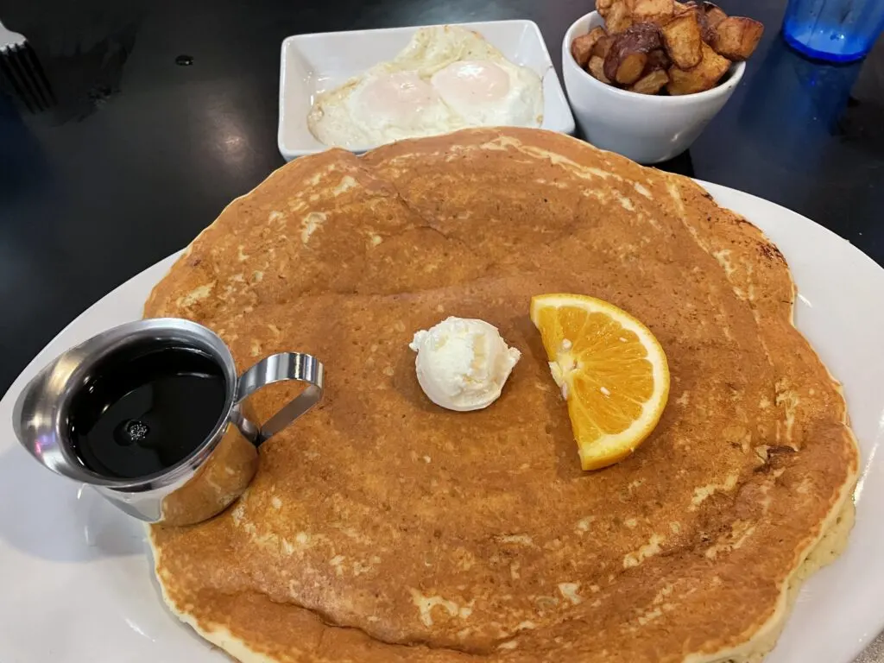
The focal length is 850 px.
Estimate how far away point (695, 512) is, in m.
0.32
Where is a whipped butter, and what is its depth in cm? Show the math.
Position in the image: (463, 363)
Opposite edges: (408, 346), (511, 371)
Size in pixels = √((511 - 408)² + (371 - 346)²) = 106 px
Actual size ≈ 4.1 cm
Distance = focal length × actual size / size in pixels = 850 × 4.1 / 106 = 32.9 cm
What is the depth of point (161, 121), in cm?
54.5
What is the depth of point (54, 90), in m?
0.58
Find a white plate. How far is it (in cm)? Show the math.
Position in the image: (377, 47)
Opposite edges: (280, 81), (547, 58)
Size in pixels = √((547 - 280)² + (81 - 58)²) = 268 px
Actual size ≈ 17.8 cm
Distance = focal length × actual size / size in pixels = 850 × 17.8 / 268 = 56.5 cm
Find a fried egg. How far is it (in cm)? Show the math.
Position in the image: (430, 93)
Opposite edges: (307, 116), (536, 73)
Size in pixels = √((536 - 307)² + (116 - 73)²) = 233 px
Actual size ≈ 14.6 cm
Distance = focal length × actual size / size in pixels = 850 × 14.6 / 233 = 53.3 cm
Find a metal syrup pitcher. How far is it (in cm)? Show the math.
Position in the image: (148, 435)
Opposite edges: (13, 425), (321, 395)
Size in pixels = √((321 - 13)² + (425 - 395)²) = 309 px
Actual size ≈ 11.1 cm
Distance = focal length × actual size / size in pixels = 850 × 11.1 / 309 = 30.5 cm
